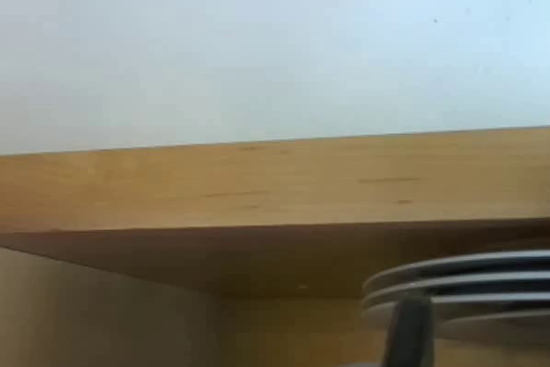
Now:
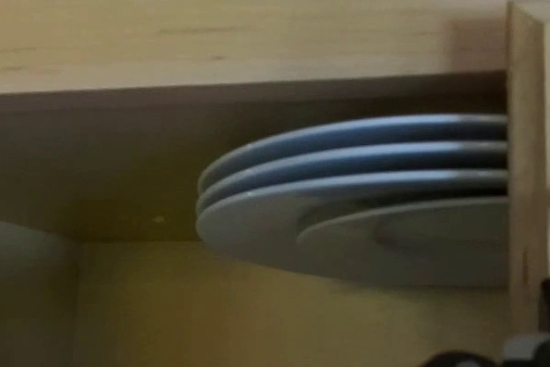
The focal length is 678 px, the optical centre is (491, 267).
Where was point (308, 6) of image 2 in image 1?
[470, 162]
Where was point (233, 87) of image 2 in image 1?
[413, 223]
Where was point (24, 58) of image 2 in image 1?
[255, 199]
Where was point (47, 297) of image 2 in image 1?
[200, 346]
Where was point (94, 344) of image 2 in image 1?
out of view
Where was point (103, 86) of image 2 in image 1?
[315, 221]
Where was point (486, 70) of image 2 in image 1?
out of view
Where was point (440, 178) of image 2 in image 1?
out of view
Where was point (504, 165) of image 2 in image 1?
out of view
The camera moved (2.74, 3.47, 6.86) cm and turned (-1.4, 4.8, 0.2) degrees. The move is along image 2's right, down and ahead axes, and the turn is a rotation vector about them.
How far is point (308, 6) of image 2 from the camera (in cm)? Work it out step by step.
Match in image 1: (470, 162)
Lens distortion: small
Corrected for the turn = (470, 162) rotated by (1.4, -4.8, -0.2) degrees = (412, 144)
Shift in y = 144 - 6 = 138 px
Pixels from centre = 144 - 267 = -123 px
Depth = (focal length · move down - pixels from centre · move ahead) / shift = (678 · 3.47 - (-123) · 6.86) / 138 = (2352.66 - (-843.78)) / 138 = 3196.44 / 138 = 23.2 cm
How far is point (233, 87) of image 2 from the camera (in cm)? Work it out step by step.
Match in image 1: (413, 223)
Lens distortion: small
Corrected for the turn = (413, 223) rotated by (1.4, -4.8, -0.2) degrees = (354, 206)
Shift in x = 354 - 233 = 121 px
Pixels from centre = 354 - 491 = -137 px
Depth = (focal length · move right - pixels from centre · move ahead) / shift = (678 · 2.74 - (-137) · 6.86) / 121 = (1857.72 - (-939.82)) / 121 = 2797.54 / 121 = 23.1 cm
